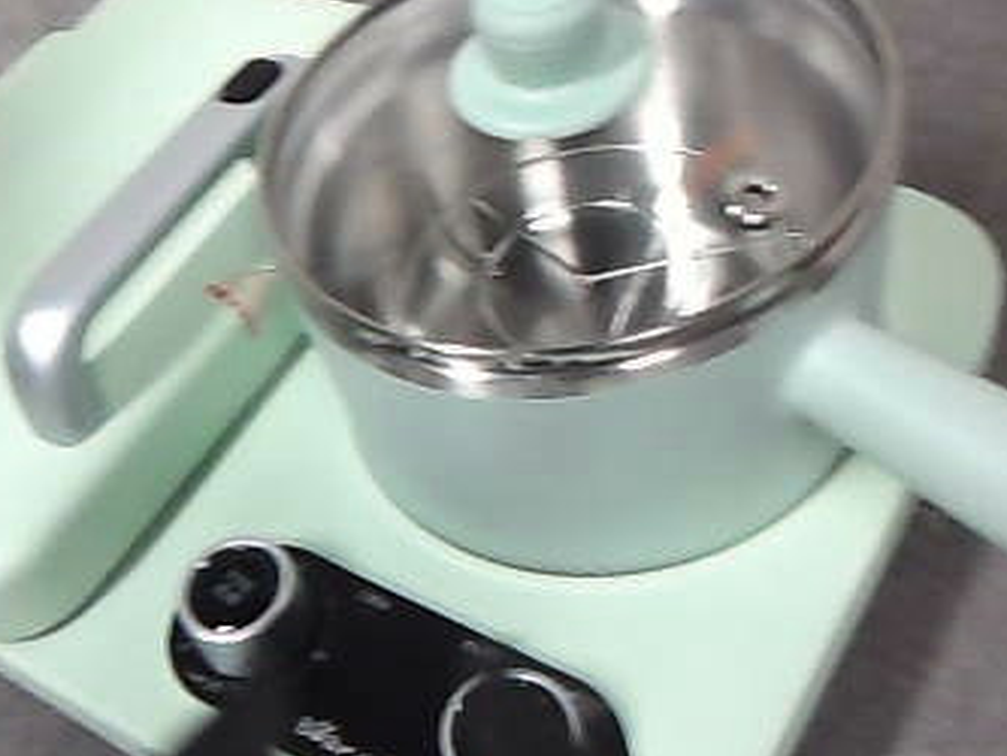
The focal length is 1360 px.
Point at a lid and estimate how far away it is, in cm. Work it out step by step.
Location: (594, 143)
Opposite edges: (277, 242), (893, 64)
Apparent size = sqrt((893 - 277)**2 + (242 - 64)**2) = 641 px
Physical size ~ 15.1 cm
Distance from the camera = focal length * physical size / apparent size = 1360 * 15.1 / 641 = 32.0 cm
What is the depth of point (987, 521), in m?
0.284
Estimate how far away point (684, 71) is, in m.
0.331
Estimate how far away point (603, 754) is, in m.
0.324
